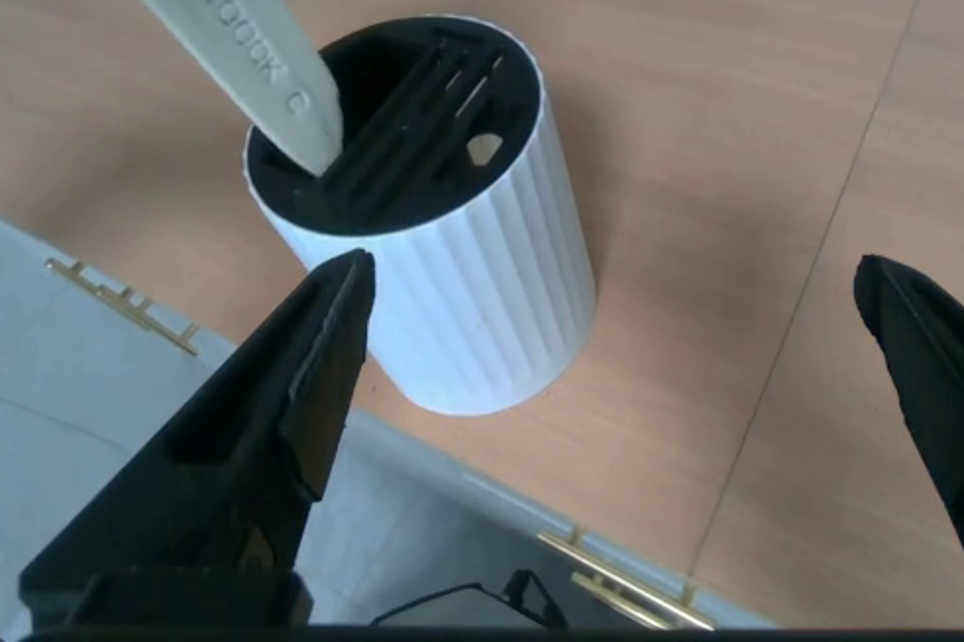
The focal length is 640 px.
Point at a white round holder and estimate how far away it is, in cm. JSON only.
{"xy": [464, 220], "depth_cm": 27.8}
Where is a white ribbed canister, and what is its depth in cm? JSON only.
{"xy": [485, 295], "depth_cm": 32.0}
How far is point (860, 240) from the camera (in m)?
0.475
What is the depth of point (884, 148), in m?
0.518
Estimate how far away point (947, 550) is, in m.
0.361
